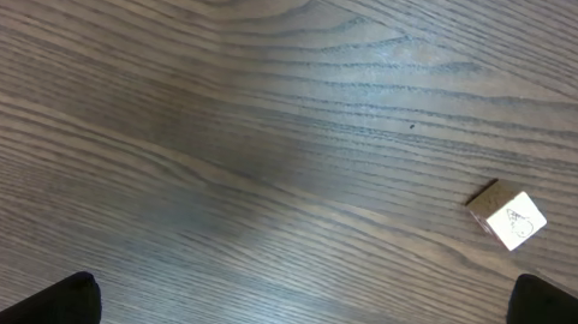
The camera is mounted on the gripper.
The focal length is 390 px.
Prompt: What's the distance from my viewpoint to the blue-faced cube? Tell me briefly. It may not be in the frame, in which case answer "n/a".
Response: n/a

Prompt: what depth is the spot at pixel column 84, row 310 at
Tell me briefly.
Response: That's 84mm.

